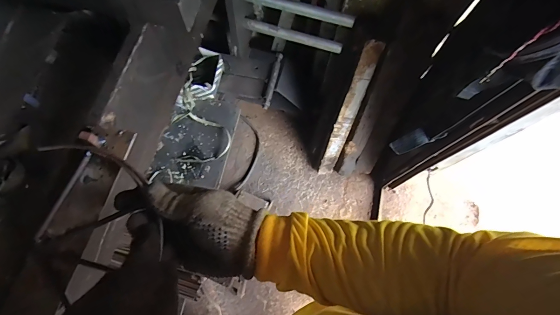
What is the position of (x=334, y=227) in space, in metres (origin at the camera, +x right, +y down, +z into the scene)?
(0.056, 0.071, 0.325)

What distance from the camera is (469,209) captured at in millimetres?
1367

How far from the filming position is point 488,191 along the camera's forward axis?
1282 millimetres

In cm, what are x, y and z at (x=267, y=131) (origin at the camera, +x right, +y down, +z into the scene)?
(-5.4, -11.5, 137.9)

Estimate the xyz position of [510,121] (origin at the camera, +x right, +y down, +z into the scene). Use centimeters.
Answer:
(44.3, -6.9, 60.8)

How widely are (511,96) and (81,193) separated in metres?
0.664

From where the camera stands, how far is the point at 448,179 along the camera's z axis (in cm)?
132.2

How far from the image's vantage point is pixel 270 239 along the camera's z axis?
310 millimetres

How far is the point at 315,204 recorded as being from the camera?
1.310 meters

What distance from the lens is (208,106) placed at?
0.996 metres

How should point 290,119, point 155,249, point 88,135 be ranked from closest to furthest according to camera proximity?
point 155,249 < point 88,135 < point 290,119

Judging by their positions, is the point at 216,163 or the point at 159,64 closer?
the point at 159,64

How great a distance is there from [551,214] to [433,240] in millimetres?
1140

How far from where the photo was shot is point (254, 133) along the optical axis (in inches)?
54.57

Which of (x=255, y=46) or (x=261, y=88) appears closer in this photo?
(x=261, y=88)

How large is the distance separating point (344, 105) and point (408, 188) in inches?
21.94

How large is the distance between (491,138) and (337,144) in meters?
0.494

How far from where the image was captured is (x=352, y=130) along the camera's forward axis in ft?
3.643

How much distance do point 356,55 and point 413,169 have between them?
40.7 cm

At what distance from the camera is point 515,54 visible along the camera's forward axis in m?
0.323

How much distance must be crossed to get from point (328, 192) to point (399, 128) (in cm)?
40.1

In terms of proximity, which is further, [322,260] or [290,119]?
[290,119]

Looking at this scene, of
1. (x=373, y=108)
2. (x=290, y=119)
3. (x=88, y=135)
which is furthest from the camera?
(x=290, y=119)
